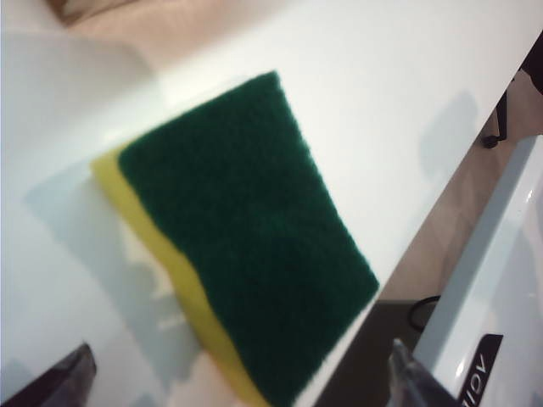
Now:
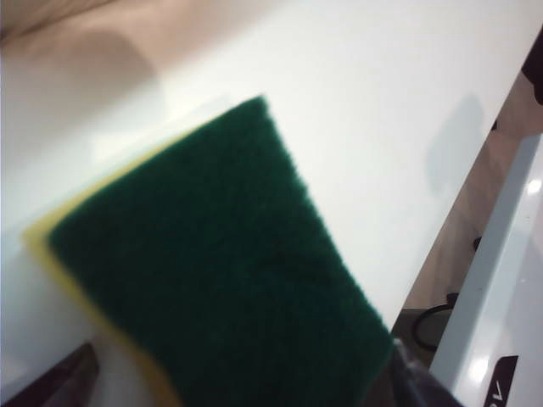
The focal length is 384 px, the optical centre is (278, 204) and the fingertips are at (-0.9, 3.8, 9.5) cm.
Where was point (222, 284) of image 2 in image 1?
[238, 216]
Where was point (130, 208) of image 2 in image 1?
[172, 146]
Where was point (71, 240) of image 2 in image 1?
[134, 160]
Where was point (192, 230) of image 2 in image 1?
[216, 169]
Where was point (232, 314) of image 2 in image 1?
[245, 241]
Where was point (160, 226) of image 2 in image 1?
[193, 163]
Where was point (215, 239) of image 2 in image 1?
[233, 179]
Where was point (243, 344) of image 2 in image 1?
[252, 267]
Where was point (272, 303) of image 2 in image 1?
[277, 238]
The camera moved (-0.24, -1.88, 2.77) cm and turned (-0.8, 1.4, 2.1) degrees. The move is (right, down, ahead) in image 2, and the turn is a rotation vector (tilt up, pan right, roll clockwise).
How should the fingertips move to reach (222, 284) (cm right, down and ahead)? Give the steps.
In image 1: (238, 216)
Lens distortion: small
Corrected for the turn = (238, 216) rotated by (0.8, -1.4, -2.1) degrees = (229, 212)
Disparity in y = 212 - 284 = -72 px
Pixels from centre = 212 - 204 = 8 px
Depth = (focal length * move down - pixels from centre * move ahead) / disparity = (384 * (-1.88) - 8 * 2.77) / (-72) = (-721.92 - 22.16) / (-72) = -744.08 / (-72) = 10.3 cm
Right of the camera = (x - centre x) * depth / focal length = (222 - 278) * 10.3 / 384 = -1.5 cm
Down from the camera = (y - centre y) * depth / focal length = (284 - 204) * 10.3 / 384 = 2.1 cm
Offset = (right, down, depth) - fingertips = (-1.5, 2.1, 10.3) - (-0.9, 3.8, 9.5) = (-0.6, -1.7, 0.8) cm
Would closing now pinch that exact spot? maybe
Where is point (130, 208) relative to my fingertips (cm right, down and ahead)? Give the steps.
In image 1: (172, 146)
Lens distortion: small
Corrected for the turn = (172, 146) rotated by (0.8, -1.4, -2.1) degrees = (159, 144)
Disparity in y = 144 - 208 = -64 px
Pixels from centre = 144 - 204 = -60 px
Depth = (focal length * move down - pixels from centre * move ahead) / disparity = (384 * (-1.88) - (-60) * 2.77) / (-64) = (-721.92 - (-166.2)) / (-64) = -555.72 / (-64) = 8.7 cm
Right of the camera = (x - centre x) * depth / focal length = (130 - 278) * 8.7 / 384 = -3.4 cm
Down from the camera = (y - centre y) * depth / focal length = (208 - 204) * 8.7 / 384 = 0.1 cm
Offset = (right, down, depth) - fingertips = (-3.4, 0.1, 8.7) - (-0.9, 3.8, 9.5) = (-2.5, -3.7, -0.8) cm
Would closing now pinch that exact spot? no
